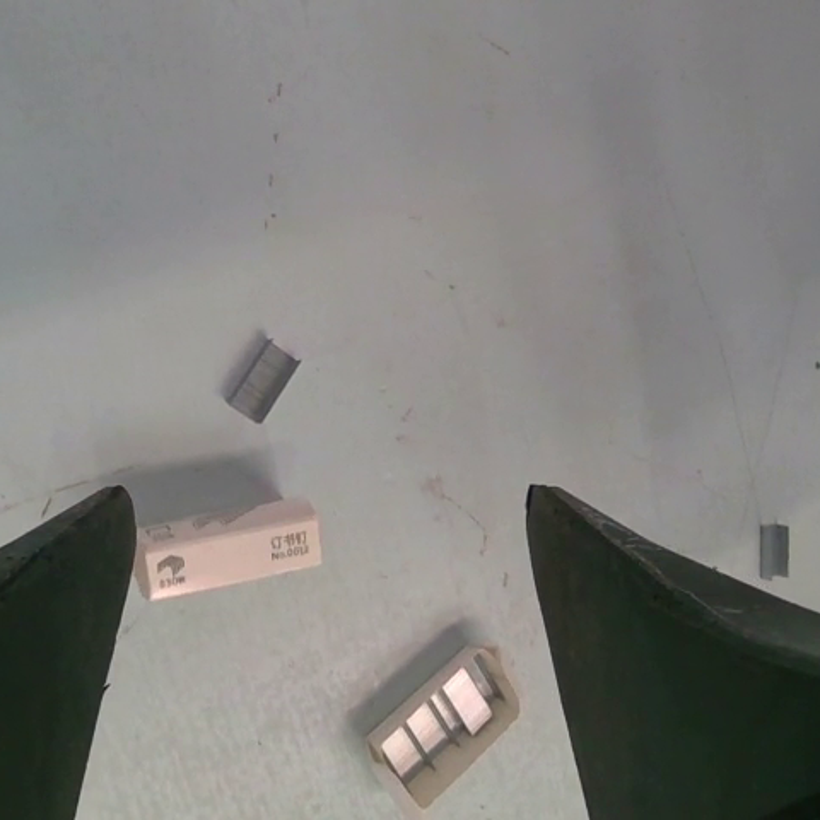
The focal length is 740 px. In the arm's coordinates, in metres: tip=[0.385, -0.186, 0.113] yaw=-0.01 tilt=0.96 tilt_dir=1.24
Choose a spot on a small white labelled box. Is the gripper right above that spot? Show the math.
Small white labelled box: pixel (240, 545)
Going straight down, the gripper lands at: (204, 468)
Error right in the image ≈ 0.003 m
Error up in the image ≈ -0.021 m
Image right, in the arm's axes = (cos(yaw), sin(yaw)) = (cos(-0.01), sin(-0.01)) = (1.000, -0.010)
Image up, in the arm's axes = (-sin(yaw), cos(yaw)) = (0.010, 1.000)
Move = error right × image right + error up × image up = 0.003 × (1.000, -0.010) + (-0.021) × (0.010, 1.000) = (0.003, -0.021) m
New position = tip + move = (0.385, -0.186) + (0.003, -0.021) = (0.388, -0.207) m
Length of the move = √(0.003² + (-0.021)²) = 0.021 m
Lined up (within 0.02 m)? 0.021 ≥ 0.02, so no
